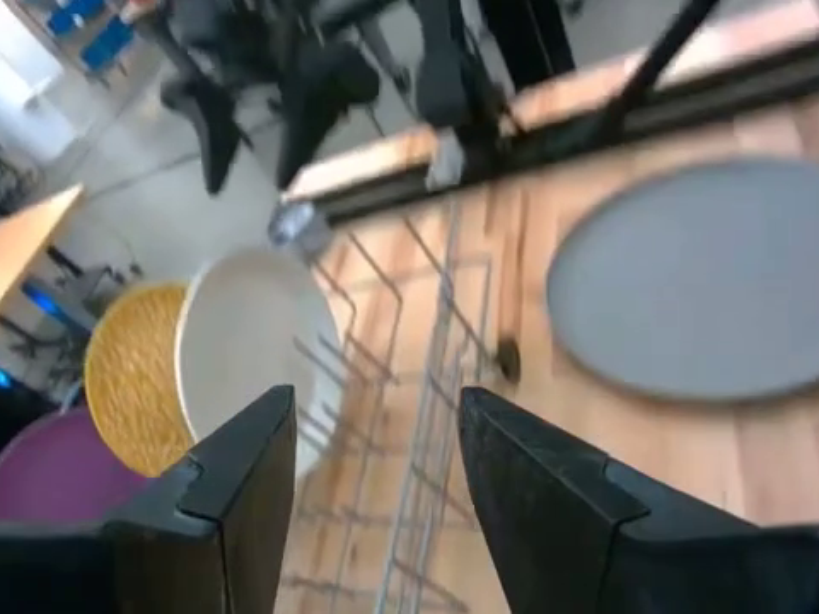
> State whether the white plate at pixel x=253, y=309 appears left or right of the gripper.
left
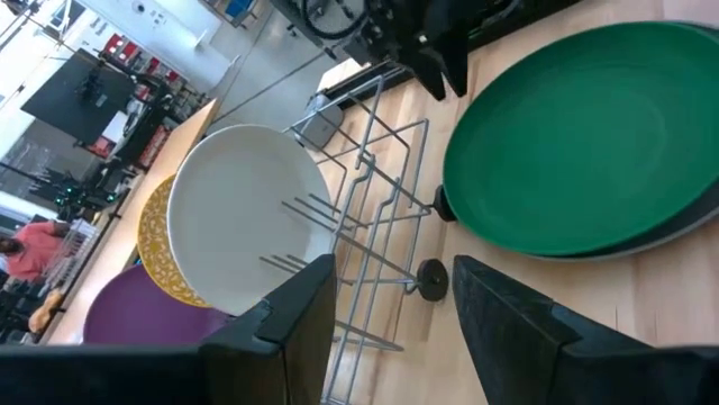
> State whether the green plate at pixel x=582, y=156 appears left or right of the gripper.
right
